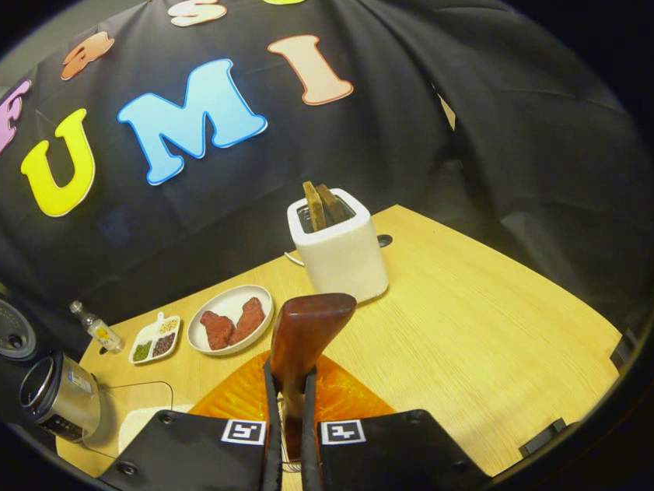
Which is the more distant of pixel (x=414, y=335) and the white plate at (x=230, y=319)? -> The white plate at (x=230, y=319).
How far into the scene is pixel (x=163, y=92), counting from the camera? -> About 467 mm.
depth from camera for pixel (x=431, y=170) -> About 791 mm.
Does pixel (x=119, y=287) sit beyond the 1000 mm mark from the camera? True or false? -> False.
